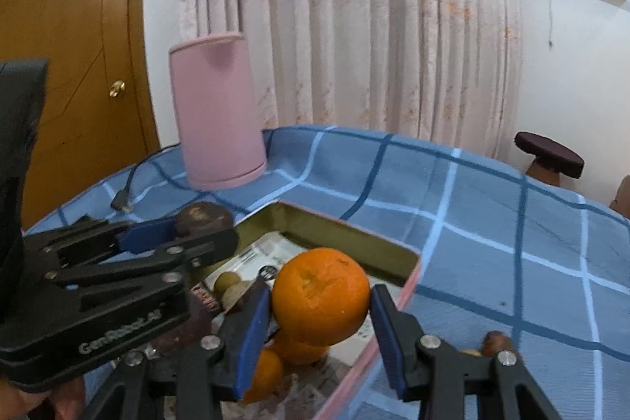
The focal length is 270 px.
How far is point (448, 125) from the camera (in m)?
1.47
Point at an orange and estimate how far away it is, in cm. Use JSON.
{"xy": [320, 288], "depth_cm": 10.6}
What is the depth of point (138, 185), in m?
0.38
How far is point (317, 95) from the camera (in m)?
1.04
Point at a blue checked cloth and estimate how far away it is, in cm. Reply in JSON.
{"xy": [521, 257], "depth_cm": 23.1}
